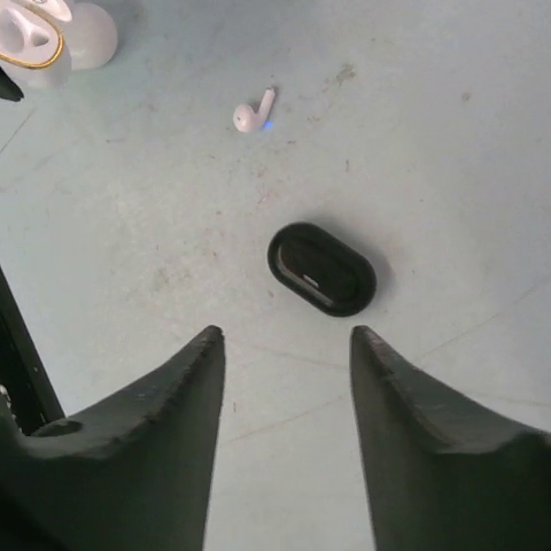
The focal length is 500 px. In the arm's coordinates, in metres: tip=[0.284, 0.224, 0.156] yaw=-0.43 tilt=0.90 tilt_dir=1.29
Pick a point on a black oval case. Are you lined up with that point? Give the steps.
Black oval case: pixel (318, 266)
Where the gripper would land, going straight down: (332, 309)
Offset right in the picture ≈ -0.008 m
Offset up in the picture ≈ 0.024 m
Picture right, in the arm's axes = (cos(yaw), sin(yaw)) = (cos(-0.43), sin(-0.43)) = (0.909, -0.417)
Picture up, in the arm's axes = (-sin(yaw), cos(yaw)) = (0.417, 0.909)
Move = offset right * picture right + offset up * picture up = -0.008 * (0.909, -0.417) + 0.024 * (0.417, 0.909) = (0.003, 0.025) m
Goal = tip + move = (0.284, 0.224) + (0.003, 0.025) = (0.287, 0.249) m
Length of the move = sqrt(0.003^2 + 0.025^2) = 0.025 m
Lined up (within 0.02 m)? 0.025 >= 0.02, so no
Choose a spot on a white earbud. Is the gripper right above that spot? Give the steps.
White earbud: pixel (248, 119)
Where the gripper would land, going straight down: (332, 309)
Offset right in the picture ≈ -0.049 m
Offset up in the picture ≈ 0.113 m
Picture right, in the arm's axes = (cos(yaw), sin(yaw)) = (cos(-0.43), sin(-0.43)) = (0.909, -0.417)
Picture up, in the arm's axes = (-sin(yaw), cos(yaw)) = (0.417, 0.909)
Move = offset right * picture right + offset up * picture up = -0.049 * (0.909, -0.417) + 0.113 * (0.417, 0.909) = (0.003, 0.123) m
Goal = tip + move = (0.284, 0.224) + (0.003, 0.123) = (0.287, 0.347) m
Length of the move = sqrt(0.003^2 + 0.123^2) = 0.123 m
Lined up (within 0.02 m)? 0.123 >= 0.02, so no
